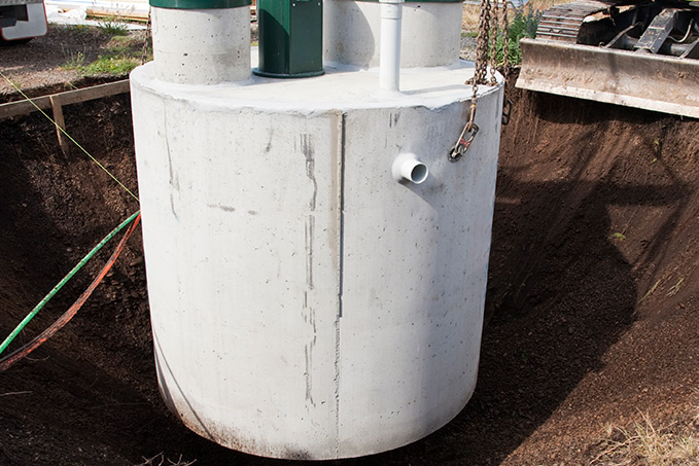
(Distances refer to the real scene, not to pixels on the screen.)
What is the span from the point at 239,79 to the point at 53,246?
14.1ft

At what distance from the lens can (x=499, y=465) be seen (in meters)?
5.95

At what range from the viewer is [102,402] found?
6424mm

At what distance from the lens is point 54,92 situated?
947 cm

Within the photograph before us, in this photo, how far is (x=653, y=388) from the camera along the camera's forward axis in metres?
6.08

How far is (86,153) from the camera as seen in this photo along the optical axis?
8.75m

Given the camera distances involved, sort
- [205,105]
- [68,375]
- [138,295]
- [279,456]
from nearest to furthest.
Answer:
[205,105], [279,456], [68,375], [138,295]

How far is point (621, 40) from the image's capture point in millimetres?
10919

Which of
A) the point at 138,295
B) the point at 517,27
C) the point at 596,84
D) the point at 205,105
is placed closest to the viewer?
the point at 205,105

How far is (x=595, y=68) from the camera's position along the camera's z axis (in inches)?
397

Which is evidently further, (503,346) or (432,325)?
(503,346)

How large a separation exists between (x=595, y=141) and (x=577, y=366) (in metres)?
4.19

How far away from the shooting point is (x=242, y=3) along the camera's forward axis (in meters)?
4.80

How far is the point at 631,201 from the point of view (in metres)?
8.96

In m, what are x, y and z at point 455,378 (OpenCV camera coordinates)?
(0.81, 1.10, 5.71)

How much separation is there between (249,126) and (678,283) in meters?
5.17

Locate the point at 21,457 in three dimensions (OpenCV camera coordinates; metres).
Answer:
(-2.05, 1.40, 4.81)

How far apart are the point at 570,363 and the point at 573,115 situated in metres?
4.68

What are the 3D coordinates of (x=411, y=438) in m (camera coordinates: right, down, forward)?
(0.46, 1.52, 5.58)

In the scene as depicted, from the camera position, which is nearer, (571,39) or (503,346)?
(503,346)

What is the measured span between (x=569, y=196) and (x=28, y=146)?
6435 mm

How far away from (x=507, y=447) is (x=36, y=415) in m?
3.65

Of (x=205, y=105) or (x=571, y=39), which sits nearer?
(x=205, y=105)
